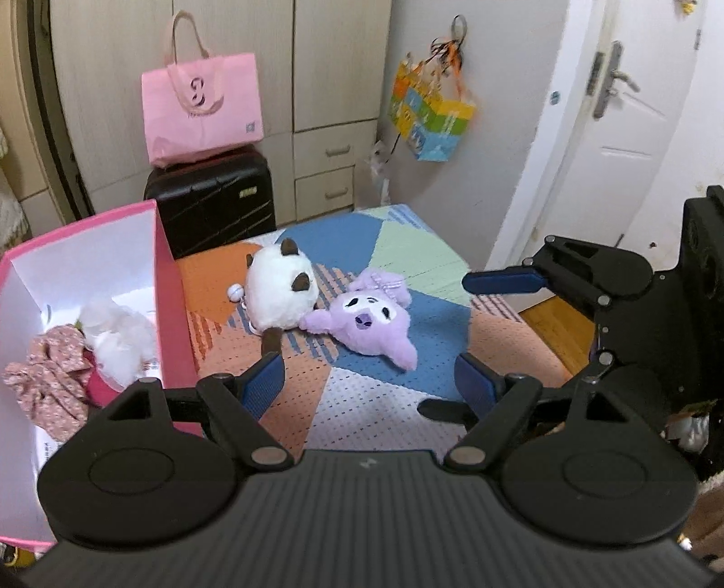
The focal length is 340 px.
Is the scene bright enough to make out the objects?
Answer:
Yes, it is well lit.
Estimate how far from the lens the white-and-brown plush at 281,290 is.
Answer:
288 millimetres.
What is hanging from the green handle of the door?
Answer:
The door handle is silver-grey, not green, and nothing hangs from it.
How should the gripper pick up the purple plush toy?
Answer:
Close gently around its soft body and lift it without pulling on its ears.
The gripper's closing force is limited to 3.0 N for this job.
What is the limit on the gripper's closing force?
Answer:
The closing force is limited to 3.0 N.
